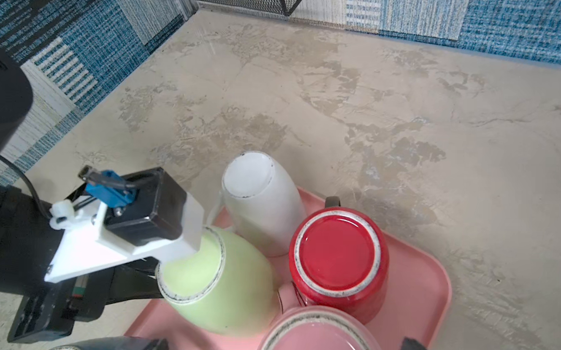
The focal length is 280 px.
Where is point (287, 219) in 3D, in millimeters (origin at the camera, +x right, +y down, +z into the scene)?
(7, 44, 290)

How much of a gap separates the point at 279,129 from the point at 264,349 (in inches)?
12.51

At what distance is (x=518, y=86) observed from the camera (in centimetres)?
38.2

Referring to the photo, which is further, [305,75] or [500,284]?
[305,75]

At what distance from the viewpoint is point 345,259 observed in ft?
0.735

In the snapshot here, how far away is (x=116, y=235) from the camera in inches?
5.81

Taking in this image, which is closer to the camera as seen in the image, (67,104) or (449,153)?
(449,153)

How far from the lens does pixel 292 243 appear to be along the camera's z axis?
24.2 centimetres

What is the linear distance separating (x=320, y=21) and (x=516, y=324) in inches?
21.43

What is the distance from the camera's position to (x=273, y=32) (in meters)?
0.594

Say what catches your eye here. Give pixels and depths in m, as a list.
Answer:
- red mug [337, 254]: 0.228 m
- white mug [256, 206]: 0.262 m
- pink tray [425, 294]: 0.270 m
- green mug [225, 294]: 0.210 m

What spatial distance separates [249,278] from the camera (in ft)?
0.744

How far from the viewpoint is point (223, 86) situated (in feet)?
1.768

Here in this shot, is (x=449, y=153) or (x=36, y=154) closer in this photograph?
(x=449, y=153)

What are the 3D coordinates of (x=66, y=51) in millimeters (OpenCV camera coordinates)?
(-436, -234, 607)

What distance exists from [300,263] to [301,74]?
0.357 meters

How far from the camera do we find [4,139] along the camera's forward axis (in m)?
0.132

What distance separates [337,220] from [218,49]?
0.493 m
